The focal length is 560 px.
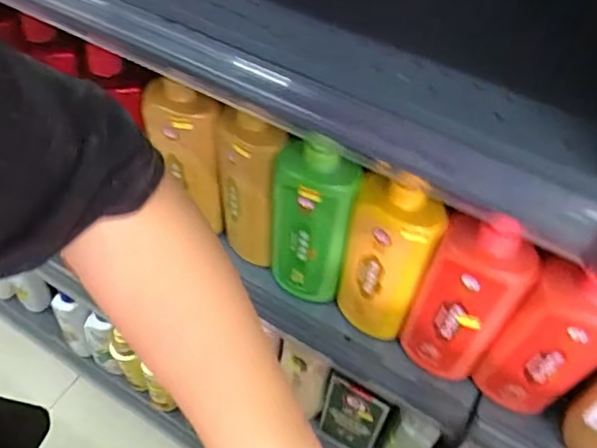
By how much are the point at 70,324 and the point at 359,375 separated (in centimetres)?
73.7

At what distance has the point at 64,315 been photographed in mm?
1159

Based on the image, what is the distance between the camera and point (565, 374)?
529 mm

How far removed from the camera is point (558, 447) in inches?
23.10

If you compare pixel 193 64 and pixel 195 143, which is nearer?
pixel 193 64

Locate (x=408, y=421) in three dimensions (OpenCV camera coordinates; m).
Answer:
(0.152, 0.272, 0.773)

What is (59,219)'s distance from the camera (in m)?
0.260

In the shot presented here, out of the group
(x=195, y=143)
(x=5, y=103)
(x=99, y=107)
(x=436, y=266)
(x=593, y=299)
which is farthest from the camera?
(x=195, y=143)

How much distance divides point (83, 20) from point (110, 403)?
1.000 meters

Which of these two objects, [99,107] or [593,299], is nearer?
[99,107]

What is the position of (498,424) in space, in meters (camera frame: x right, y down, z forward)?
(0.217, 0.218, 0.611)

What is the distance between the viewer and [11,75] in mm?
252

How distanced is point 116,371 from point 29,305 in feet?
0.972

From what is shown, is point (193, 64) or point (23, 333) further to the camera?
point (23, 333)

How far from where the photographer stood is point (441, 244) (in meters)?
0.514

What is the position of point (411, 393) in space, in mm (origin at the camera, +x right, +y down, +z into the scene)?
(131, 197, 652)

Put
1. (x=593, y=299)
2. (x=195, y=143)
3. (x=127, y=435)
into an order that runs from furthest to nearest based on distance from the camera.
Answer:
(x=127, y=435)
(x=195, y=143)
(x=593, y=299)

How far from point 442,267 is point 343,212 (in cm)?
10.9

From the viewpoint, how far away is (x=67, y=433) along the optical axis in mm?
1276

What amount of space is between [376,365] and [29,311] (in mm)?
1021

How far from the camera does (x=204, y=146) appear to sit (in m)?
0.610

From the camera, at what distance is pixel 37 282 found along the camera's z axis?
1349mm

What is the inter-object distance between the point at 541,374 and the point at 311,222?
0.268 metres
